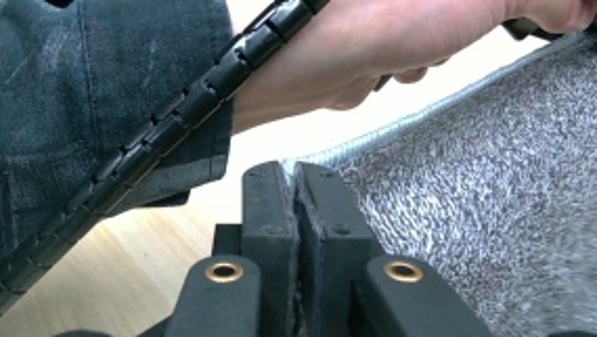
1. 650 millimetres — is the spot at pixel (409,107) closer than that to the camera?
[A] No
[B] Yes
B
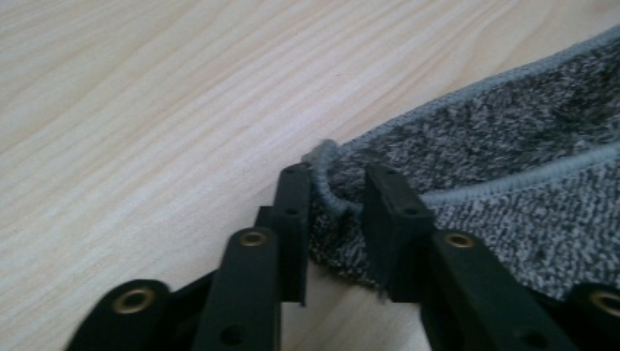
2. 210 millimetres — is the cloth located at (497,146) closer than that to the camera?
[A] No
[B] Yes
B
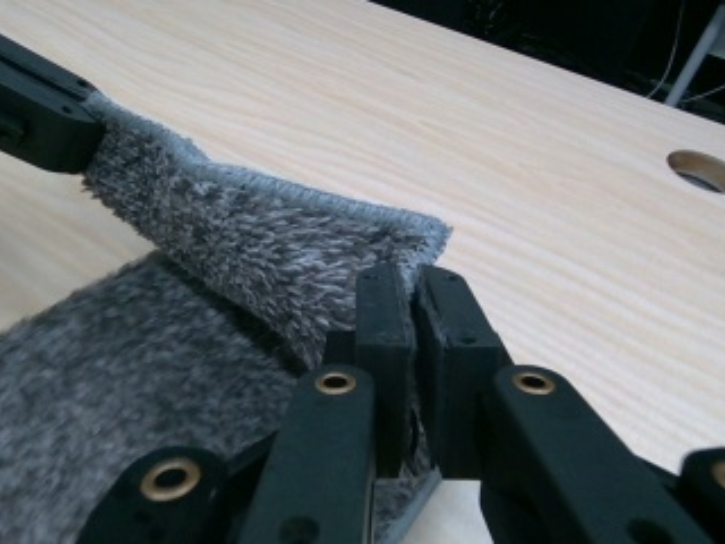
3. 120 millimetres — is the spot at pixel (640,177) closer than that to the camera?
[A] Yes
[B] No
B
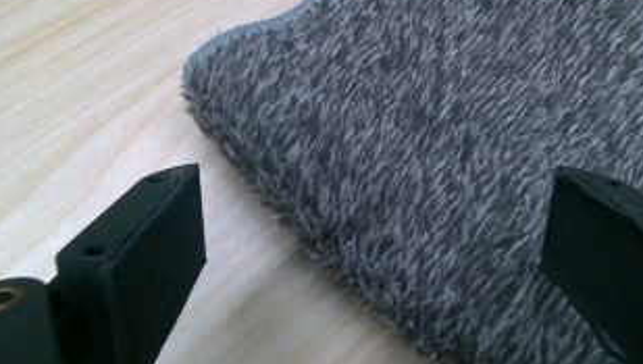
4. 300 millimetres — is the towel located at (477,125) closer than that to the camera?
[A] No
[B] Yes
B
